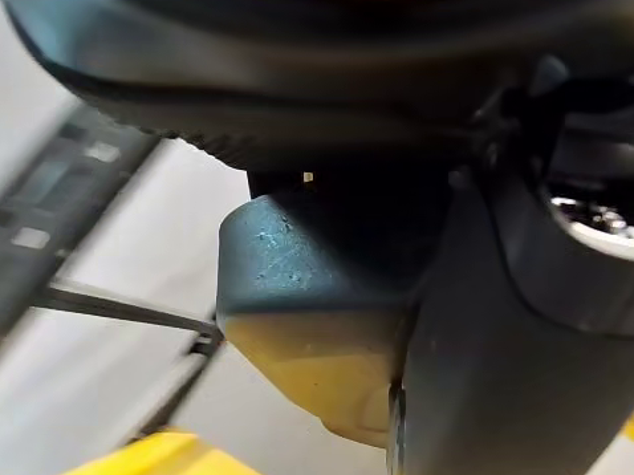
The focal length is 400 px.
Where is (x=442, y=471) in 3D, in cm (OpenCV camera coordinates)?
(2.6, 4.8, 7.9)

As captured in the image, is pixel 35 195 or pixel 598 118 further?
pixel 35 195

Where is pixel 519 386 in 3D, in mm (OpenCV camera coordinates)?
(33, 25, 62)

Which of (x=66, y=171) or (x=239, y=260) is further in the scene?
(x=66, y=171)

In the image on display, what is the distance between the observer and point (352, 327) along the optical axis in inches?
3.21

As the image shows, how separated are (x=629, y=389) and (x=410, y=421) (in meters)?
0.041

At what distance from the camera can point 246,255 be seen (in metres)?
0.089

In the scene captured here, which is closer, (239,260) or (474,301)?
(474,301)

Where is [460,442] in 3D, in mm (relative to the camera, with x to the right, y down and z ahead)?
(27, 39, 72)

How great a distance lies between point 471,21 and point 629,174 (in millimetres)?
33

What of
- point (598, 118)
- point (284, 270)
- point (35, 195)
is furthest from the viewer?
point (35, 195)

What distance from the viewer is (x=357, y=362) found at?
0.293 ft

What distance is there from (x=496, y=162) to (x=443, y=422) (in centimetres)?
4.9

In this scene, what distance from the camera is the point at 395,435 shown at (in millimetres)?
90

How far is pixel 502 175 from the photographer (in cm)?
5.7

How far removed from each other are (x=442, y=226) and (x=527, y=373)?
0.095 ft

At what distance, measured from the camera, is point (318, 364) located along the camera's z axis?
93mm

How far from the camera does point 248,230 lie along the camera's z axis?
0.090 m

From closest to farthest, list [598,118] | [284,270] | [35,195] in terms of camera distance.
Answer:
[598,118] → [284,270] → [35,195]

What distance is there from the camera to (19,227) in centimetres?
28.0

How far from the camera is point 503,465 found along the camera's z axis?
72 millimetres

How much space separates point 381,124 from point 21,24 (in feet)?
0.161

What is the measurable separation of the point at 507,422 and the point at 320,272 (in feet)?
0.145
